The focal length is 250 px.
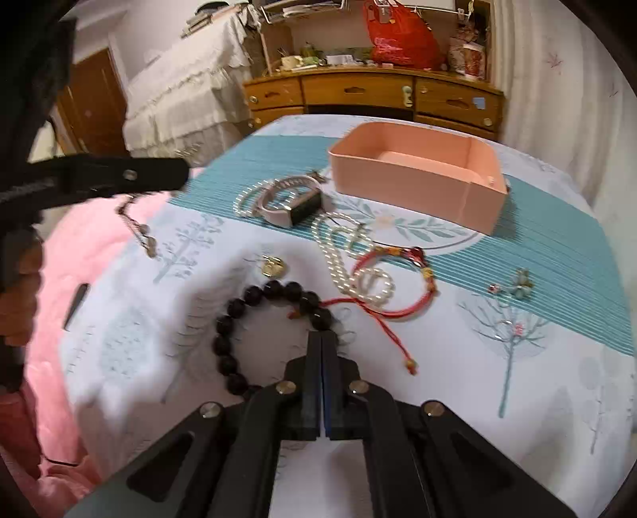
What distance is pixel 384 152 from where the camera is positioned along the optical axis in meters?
0.299

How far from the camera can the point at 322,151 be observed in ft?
1.078

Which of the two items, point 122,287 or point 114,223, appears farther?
point 114,223

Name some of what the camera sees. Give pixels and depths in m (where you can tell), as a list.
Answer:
- red string bracelet (398,287)
- black bead bracelet (239,310)
- tray (398,179): 0.202 m
- pink watch (291,207): 0.210 m
- pearl necklace (334,267)
- gold charm (273,267): 0.199 m

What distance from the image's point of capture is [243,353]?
6.18 inches

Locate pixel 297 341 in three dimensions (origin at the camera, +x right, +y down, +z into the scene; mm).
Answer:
(-14, 44, 158)

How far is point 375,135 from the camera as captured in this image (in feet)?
0.939

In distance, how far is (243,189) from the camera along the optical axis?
11.55 inches

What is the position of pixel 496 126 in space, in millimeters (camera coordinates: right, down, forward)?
(672, -561, 605)

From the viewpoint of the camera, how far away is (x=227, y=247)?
0.741ft

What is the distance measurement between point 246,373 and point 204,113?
1.430 m

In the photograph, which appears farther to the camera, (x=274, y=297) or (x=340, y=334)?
(x=274, y=297)

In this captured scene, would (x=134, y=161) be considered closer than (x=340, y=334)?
Yes

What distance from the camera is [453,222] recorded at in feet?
0.670

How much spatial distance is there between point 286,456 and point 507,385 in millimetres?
146

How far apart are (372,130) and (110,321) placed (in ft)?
1.302

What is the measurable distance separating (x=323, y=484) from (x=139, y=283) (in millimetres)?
258

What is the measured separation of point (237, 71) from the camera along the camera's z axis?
3.088ft
